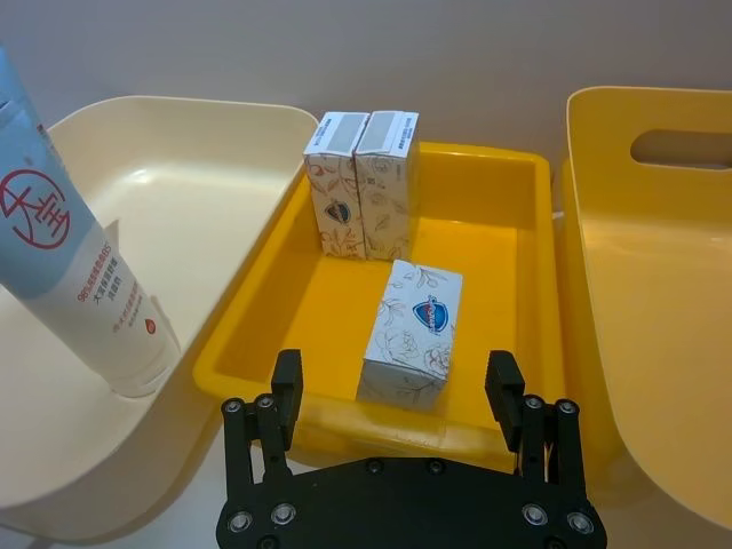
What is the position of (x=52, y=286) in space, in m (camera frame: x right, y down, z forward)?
(-0.151, 0.006, 0.213)

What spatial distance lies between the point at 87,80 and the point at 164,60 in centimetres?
9.9

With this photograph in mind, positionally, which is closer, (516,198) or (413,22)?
(413,22)

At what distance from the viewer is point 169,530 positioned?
240 mm

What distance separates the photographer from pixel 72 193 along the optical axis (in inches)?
9.08

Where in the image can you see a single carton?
[414,331]

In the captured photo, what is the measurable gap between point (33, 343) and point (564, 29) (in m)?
0.44

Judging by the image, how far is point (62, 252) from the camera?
0.22m

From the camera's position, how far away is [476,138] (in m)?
0.38

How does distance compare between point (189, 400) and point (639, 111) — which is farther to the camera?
point (639, 111)

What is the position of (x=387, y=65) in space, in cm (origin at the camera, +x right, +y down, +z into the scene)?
(1.5, -16.5, 35.4)

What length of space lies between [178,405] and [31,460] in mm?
127

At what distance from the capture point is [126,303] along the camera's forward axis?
255mm

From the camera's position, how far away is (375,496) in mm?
111

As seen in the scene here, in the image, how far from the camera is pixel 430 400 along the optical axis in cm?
19.5

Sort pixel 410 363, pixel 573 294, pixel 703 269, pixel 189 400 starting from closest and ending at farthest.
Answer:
pixel 410 363 → pixel 573 294 → pixel 189 400 → pixel 703 269

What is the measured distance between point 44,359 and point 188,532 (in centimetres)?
17.7

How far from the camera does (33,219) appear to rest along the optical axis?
0.20 metres
